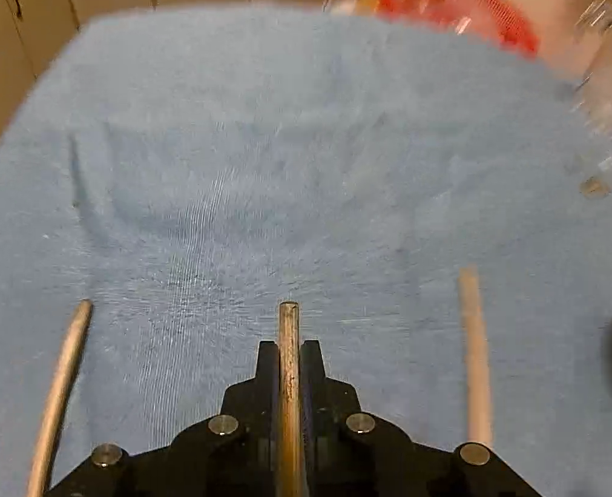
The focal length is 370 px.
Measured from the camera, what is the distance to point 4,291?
6.36 inches

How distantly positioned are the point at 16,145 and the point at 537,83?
51.7 centimetres

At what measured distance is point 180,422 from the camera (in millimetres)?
144

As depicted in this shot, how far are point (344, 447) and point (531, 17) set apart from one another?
978 millimetres

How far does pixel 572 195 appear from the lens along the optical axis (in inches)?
9.60

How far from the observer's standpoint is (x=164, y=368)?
155mm

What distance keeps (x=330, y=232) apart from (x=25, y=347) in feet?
0.58

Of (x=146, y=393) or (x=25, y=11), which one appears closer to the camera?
(x=146, y=393)

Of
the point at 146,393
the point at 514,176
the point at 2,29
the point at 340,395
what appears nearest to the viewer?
the point at 340,395

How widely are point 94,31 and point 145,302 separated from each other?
346mm

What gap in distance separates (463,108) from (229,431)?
298 mm

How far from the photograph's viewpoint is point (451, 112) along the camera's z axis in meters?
0.27

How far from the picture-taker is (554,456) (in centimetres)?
14.5

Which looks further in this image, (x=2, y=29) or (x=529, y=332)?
(x=2, y=29)

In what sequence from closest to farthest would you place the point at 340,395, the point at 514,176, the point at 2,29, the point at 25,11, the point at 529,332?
the point at 340,395, the point at 529,332, the point at 514,176, the point at 2,29, the point at 25,11

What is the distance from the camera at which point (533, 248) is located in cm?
21.2

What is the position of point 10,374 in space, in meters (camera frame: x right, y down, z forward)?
(-0.152, 0.065, 0.139)

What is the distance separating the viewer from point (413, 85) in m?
0.29

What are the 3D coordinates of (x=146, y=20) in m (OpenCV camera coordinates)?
(-0.170, -0.253, 0.325)

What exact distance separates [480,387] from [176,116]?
0.25 metres

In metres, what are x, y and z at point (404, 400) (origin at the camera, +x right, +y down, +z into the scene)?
(0.047, 0.070, 0.159)

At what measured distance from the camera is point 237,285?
18.0 cm

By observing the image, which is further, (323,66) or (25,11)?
(25,11)
